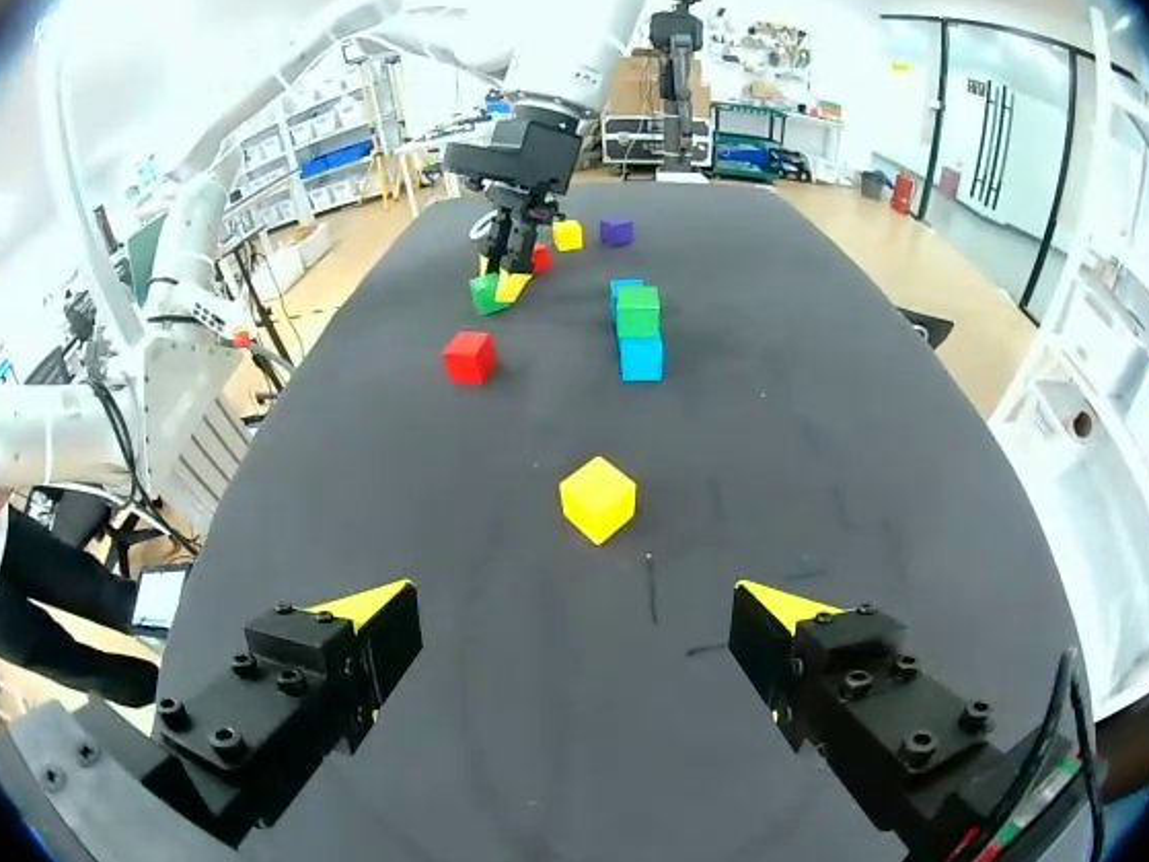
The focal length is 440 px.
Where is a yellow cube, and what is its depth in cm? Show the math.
Position in the image: (599, 496)
Opposite edges: (573, 473), (624, 524)
Apparent size = √((624 − 573)² + (524 − 473)²) = 72 px
Real size ≈ 4.0 cm
Distance from the camera = focal length × real size ÷ apparent size = 440 × 4.0 ÷ 72 = 24.4 cm
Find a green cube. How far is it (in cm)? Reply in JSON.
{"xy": [640, 301], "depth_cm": 30.2}
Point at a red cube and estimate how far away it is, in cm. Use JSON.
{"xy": [469, 356], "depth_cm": 32.0}
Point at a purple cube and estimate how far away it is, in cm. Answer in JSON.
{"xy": [615, 233], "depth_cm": 50.0}
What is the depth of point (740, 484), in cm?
26.1
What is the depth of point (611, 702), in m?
0.18
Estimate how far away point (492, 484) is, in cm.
27.2
